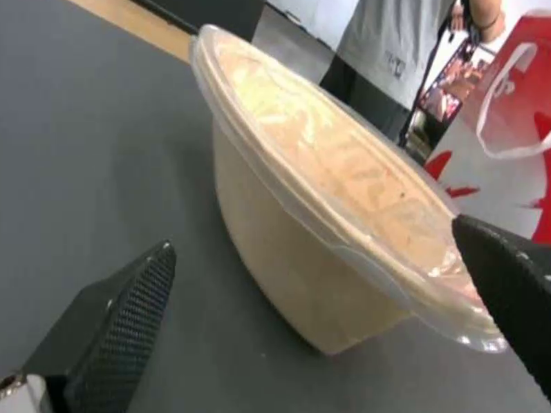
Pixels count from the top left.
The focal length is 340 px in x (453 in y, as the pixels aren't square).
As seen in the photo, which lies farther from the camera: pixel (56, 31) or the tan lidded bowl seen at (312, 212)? Pixel (56, 31).
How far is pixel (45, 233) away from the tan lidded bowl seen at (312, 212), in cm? 10.0 cm.
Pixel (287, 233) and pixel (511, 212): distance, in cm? 50.3 cm.
